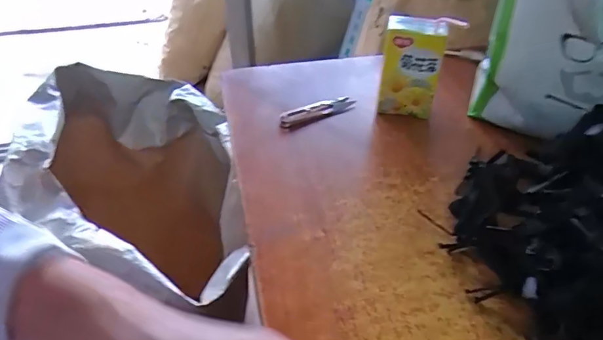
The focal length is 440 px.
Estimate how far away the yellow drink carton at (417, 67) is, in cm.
52.0
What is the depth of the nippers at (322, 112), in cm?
54.7
